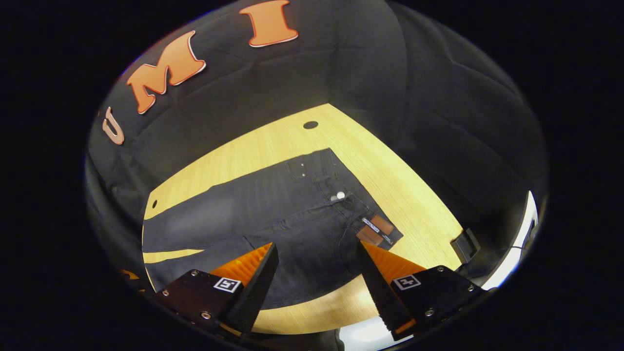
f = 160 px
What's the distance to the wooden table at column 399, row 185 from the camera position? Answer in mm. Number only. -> 310
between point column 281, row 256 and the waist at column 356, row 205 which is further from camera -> waist at column 356, row 205
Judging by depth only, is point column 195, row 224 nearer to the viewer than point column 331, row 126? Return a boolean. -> True
